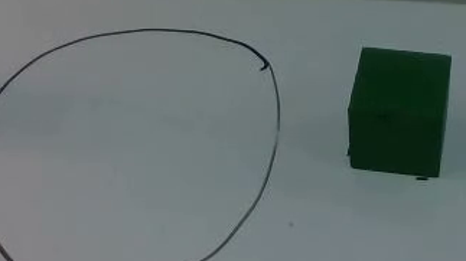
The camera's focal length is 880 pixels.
[INFO] width of the green cube: 50 mm
[INFO] measured depth of the green cube: 445 mm
